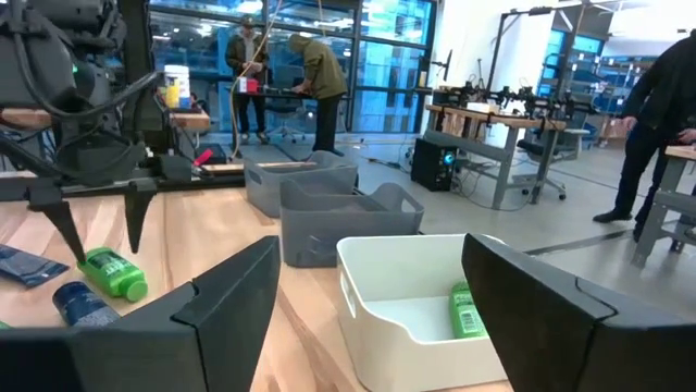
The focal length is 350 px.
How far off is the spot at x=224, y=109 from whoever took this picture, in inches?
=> 149 inches.
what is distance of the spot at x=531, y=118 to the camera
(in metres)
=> 2.67 metres.
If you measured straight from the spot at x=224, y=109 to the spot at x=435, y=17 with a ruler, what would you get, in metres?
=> 2.65 metres.
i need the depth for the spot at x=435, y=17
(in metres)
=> 4.14 metres.
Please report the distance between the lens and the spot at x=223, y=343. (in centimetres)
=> 7 centimetres.
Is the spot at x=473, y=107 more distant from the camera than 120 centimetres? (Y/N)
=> Y.
